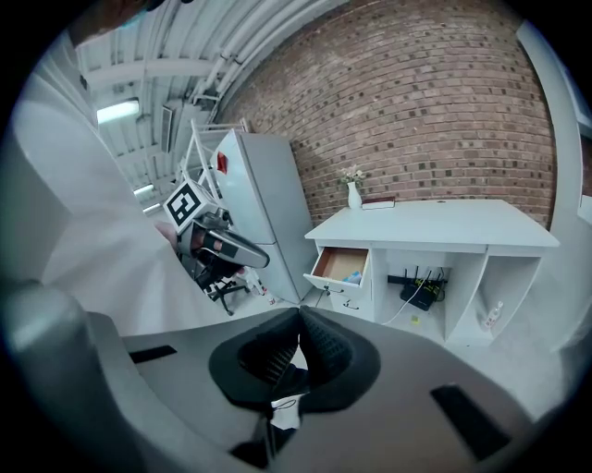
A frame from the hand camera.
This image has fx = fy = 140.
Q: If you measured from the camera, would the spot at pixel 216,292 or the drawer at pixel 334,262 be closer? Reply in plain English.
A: Of the drawer at pixel 334,262 and the spot at pixel 216,292, the one nearer the lens is the drawer at pixel 334,262.
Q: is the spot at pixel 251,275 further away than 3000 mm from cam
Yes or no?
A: No
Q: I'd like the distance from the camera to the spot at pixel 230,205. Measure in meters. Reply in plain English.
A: The range from the camera to the spot at pixel 230,205 is 1.272 m.
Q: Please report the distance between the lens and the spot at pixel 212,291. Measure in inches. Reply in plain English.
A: The spot at pixel 212,291 has a depth from the camera of 67.9 in.
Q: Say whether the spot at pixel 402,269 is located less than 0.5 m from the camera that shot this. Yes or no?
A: No
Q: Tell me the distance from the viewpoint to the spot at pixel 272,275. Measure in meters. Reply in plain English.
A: The spot at pixel 272,275 is at a depth of 1.371 m.
